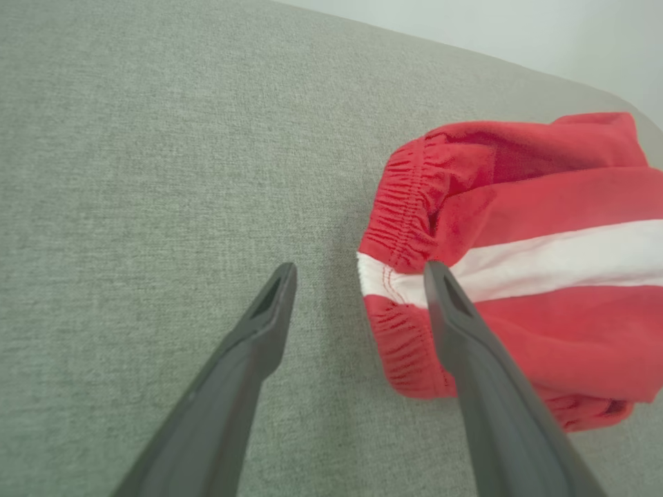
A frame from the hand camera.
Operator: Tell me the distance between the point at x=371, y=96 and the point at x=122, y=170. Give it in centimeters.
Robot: 16.5
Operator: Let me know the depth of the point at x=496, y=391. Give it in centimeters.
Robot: 6.4
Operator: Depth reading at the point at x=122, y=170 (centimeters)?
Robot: 15.2
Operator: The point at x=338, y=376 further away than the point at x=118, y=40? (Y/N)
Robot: N.
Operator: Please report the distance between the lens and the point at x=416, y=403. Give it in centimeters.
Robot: 13.8
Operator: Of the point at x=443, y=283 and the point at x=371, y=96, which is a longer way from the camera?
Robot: point at x=371, y=96
